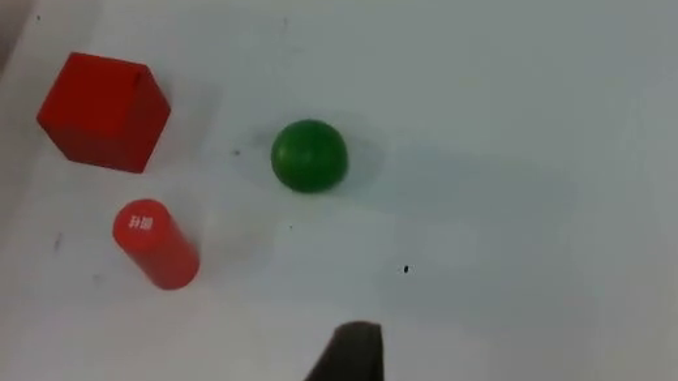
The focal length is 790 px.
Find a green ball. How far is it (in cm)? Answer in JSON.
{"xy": [309, 157], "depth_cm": 44.7}
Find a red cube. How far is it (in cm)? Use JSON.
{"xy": [103, 111], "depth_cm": 45.0}
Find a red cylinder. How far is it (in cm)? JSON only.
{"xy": [157, 243], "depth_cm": 39.9}
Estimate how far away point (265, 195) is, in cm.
47.7
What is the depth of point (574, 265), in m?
0.449
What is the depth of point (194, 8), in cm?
55.2
